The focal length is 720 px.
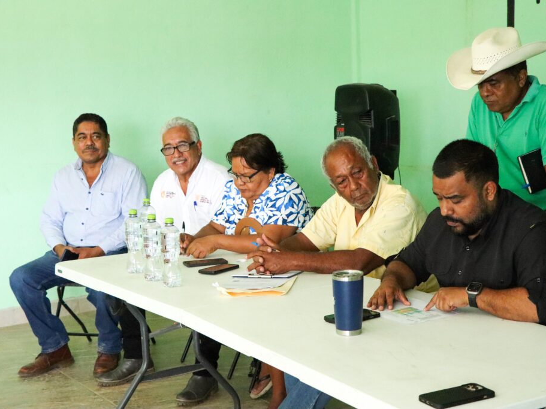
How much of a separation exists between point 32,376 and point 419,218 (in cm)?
244

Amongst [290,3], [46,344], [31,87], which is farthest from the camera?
[290,3]

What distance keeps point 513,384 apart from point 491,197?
33.7 inches

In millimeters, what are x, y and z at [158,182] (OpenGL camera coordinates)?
(-716, 135, -4498)

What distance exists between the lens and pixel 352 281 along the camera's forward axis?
1.94m

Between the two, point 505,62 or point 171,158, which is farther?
point 171,158

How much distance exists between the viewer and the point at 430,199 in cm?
558

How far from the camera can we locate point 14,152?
5116 mm

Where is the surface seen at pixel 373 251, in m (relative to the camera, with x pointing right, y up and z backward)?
(0.42, -0.20, -2.98)

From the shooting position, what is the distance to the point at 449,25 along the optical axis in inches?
207

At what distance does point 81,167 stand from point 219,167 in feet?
3.23

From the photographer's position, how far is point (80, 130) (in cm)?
457

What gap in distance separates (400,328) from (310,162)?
4209 millimetres

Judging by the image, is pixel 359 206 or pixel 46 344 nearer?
pixel 359 206

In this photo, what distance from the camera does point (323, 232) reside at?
337 centimetres

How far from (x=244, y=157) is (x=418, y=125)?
2.37 metres

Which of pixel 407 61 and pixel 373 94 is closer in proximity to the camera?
pixel 373 94

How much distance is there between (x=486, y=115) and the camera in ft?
10.5

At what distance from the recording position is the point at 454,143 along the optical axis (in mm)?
2368

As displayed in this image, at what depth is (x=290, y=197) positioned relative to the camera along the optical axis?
3.64 metres

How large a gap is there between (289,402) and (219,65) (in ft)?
12.6

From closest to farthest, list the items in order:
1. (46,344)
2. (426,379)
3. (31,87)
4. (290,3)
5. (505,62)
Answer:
1. (426,379)
2. (505,62)
3. (46,344)
4. (31,87)
5. (290,3)

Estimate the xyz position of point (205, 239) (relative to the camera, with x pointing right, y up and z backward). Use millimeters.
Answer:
(-323, -170, -3461)
